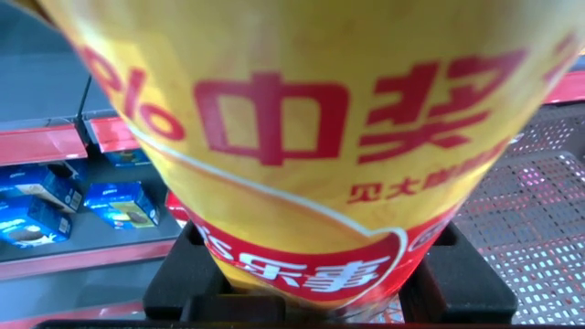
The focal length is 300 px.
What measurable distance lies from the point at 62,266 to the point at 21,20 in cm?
52.1

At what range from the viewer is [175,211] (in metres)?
0.620

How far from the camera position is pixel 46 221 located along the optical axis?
62.0 cm

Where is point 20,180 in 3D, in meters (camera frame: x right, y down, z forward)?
(-0.541, 0.033, 0.597)

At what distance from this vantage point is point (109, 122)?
0.348 m

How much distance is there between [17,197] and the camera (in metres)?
0.595

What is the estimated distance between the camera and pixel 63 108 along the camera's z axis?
1.135 feet

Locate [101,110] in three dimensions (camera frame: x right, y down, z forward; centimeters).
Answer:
(-21.8, -6.2, 34.3)

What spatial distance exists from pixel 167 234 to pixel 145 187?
0.132 metres

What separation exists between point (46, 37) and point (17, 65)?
58 millimetres

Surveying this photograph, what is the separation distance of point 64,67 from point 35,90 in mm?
46

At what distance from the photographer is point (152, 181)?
734 millimetres

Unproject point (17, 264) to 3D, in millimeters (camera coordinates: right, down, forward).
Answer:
(-608, 224, 666)

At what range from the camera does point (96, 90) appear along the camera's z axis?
360 mm

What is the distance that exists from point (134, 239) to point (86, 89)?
16.71 inches

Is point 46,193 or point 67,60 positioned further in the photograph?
point 46,193

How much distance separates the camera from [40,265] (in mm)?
671

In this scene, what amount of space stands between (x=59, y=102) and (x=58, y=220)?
1.426ft

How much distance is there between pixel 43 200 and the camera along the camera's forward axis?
626mm
